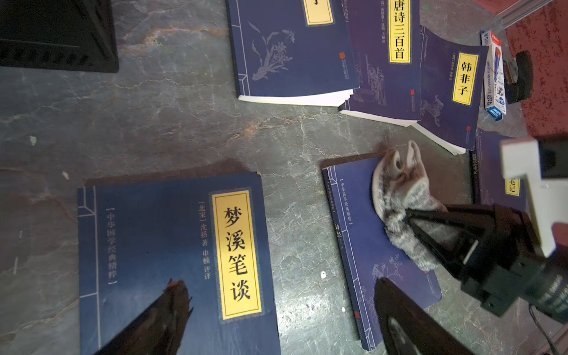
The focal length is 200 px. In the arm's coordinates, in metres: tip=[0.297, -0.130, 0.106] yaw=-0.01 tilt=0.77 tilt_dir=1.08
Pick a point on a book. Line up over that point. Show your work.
Book: pixel (178, 230)
Spot straight below the gripper: (244, 259)
Error right in the image ≈ -0.050 m
Error up in the image ≈ 0.022 m
Image right, in the arm's axes = (cos(yaw), sin(yaw)) = (cos(-0.01), sin(-0.01)) = (1.000, -0.010)
Image up, in the arm's axes = (-sin(yaw), cos(yaw)) = (0.010, 1.000)
Move = error right * image right + error up * image up = -0.050 * (1.000, -0.010) + 0.022 * (0.010, 1.000) = (-0.050, 0.022) m
Target = tip + move = (0.297, -0.130) + (-0.050, 0.022) = (0.247, -0.108) m
Length of the move = sqrt((-0.050)^2 + 0.022^2) = 0.055 m
Lined up already (within 0.02 m)? 0.055 >= 0.02, so no
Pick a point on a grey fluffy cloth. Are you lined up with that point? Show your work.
Grey fluffy cloth: pixel (401, 182)
Spot straight below the gripper: (244, 259)
Error right in the image ≈ 0.181 m
Error up in the image ≈ 0.069 m
Image right, in the arm's axes = (cos(yaw), sin(yaw)) = (cos(-0.01), sin(-0.01)) = (1.000, -0.010)
Image up, in the arm's axes = (-sin(yaw), cos(yaw)) = (0.010, 1.000)
Move = error right * image right + error up * image up = 0.181 * (1.000, -0.010) + 0.069 * (0.010, 1.000) = (0.182, 0.067) m
Target = tip + move = (0.297, -0.130) + (0.182, 0.067) = (0.479, -0.063) m
Length of the move = sqrt(0.182^2 + 0.067^2) = 0.194 m
Lined up (within 0.02 m)? 0.194 >= 0.02, so no
